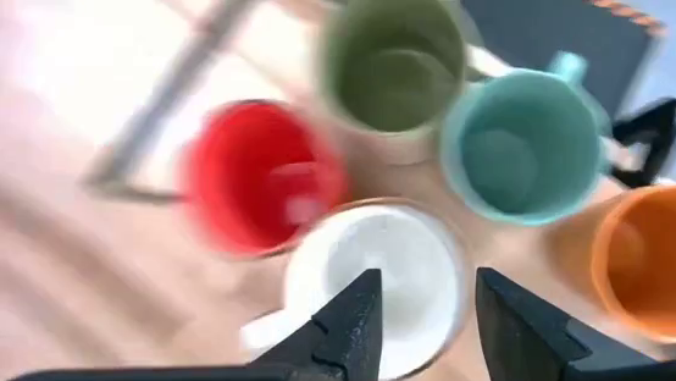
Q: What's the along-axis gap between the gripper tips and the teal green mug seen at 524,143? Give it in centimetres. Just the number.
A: 20.6
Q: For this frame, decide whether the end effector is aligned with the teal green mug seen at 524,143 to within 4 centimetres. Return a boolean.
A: false
